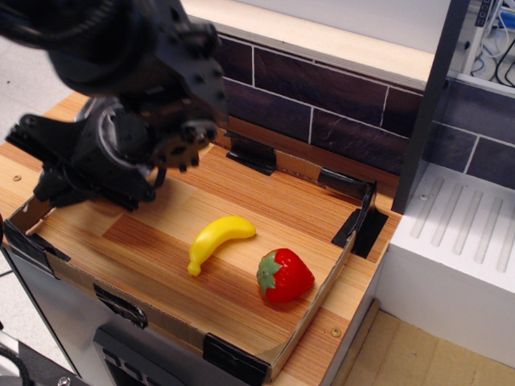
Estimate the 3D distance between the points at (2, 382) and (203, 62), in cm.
19.6
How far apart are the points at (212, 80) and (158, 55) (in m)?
0.053
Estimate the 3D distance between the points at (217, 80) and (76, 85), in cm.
7.8
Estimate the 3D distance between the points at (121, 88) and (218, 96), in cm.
6.9
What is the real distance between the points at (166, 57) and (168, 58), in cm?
0.1
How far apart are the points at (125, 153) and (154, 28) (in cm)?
12.0
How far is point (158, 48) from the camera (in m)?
0.183
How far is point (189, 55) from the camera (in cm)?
22.1
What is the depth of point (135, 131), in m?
0.278
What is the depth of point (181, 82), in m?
0.217
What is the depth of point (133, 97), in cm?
22.3
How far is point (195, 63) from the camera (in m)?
0.225
